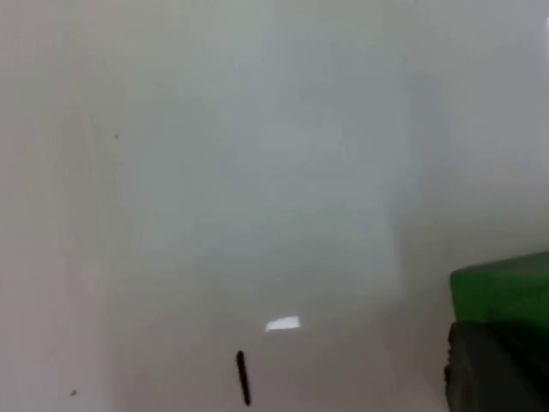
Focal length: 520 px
> Which is nearest the camera out of point (x=377, y=116) and point (x=77, y=214)?
Point (x=77, y=214).
> Determine whether point (x=421, y=201) is positioned at a distance of less than 0.34 m from the camera.
Yes.
> Please report the distance between the lens and point (x=22, y=160).
0.118 m.
